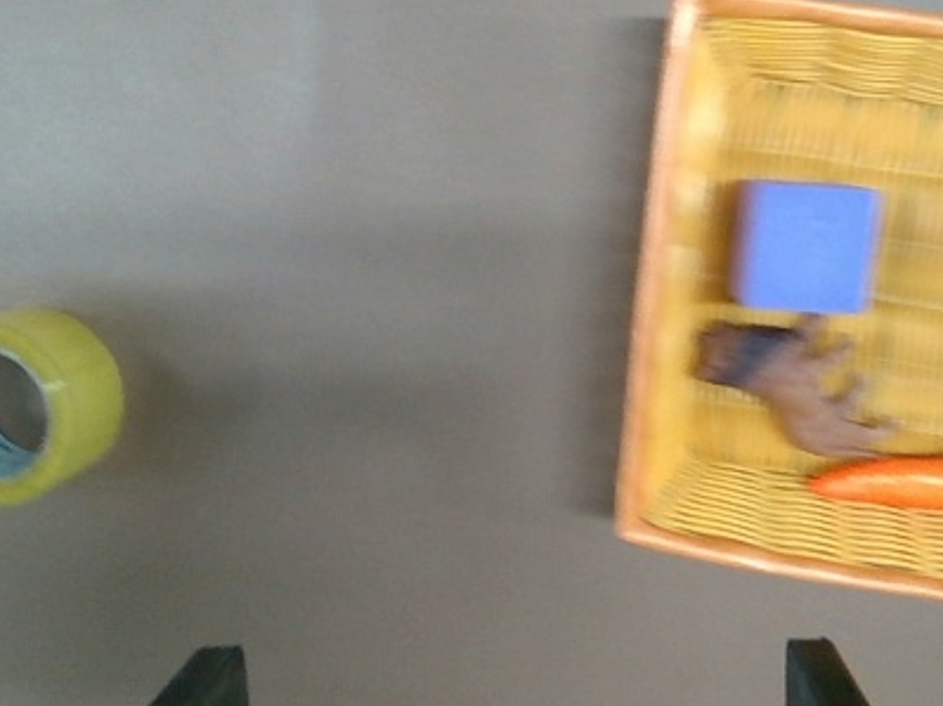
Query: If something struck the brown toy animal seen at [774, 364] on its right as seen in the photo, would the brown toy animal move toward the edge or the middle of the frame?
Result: The middle
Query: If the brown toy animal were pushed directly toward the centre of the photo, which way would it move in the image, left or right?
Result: Left
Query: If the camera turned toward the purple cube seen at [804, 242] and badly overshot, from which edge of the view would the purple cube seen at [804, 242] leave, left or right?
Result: Left
